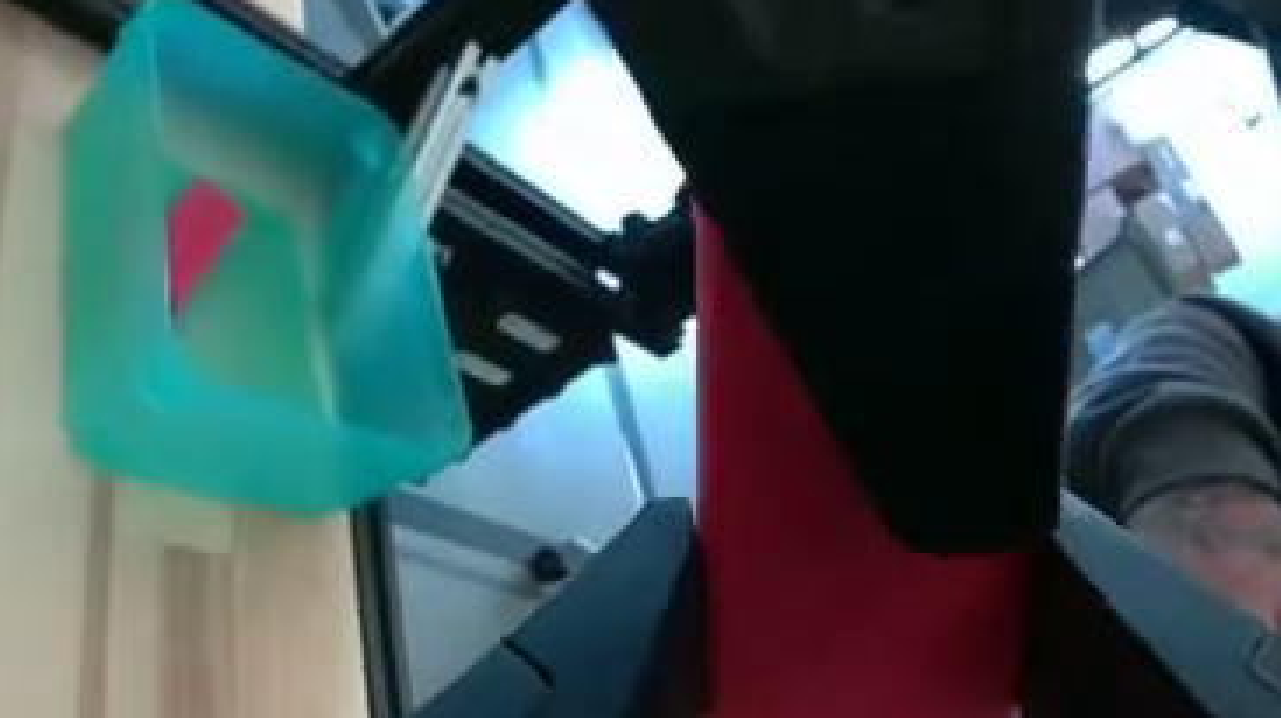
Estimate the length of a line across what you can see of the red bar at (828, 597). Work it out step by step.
True size ≈ 2.6 cm
Edges: (708, 597), (1023, 597)
Size in the image = 1023 - 708 = 315 px
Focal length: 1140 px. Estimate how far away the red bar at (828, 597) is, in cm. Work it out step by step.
Distance from the camera = focal length · true size / size in the image = 1140 · 2.6 / 315 = 9.4 cm
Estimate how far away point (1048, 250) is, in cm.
7.4
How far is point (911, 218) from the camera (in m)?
0.07
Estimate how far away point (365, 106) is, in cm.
50.5
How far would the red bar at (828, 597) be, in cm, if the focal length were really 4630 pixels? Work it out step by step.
Distance from the camera = focal length · true size / size in the image = 4630 · 2.6 / 315 = 38.2 cm
